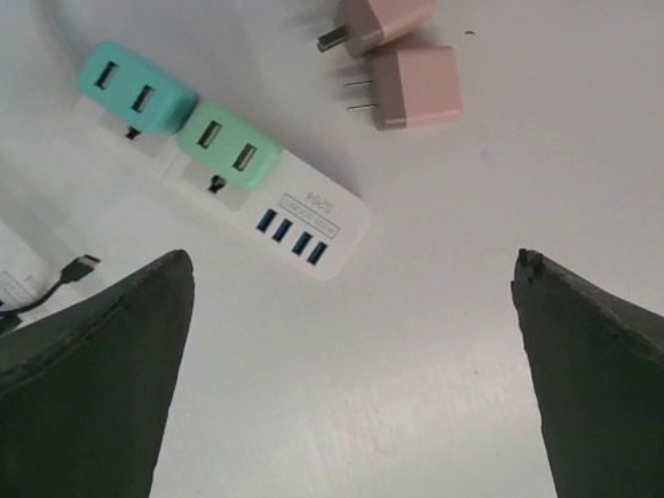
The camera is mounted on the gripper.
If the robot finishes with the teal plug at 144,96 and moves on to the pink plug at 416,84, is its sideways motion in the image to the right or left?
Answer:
Right.
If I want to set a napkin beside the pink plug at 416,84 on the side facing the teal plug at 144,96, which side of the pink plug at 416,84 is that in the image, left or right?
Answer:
Left.
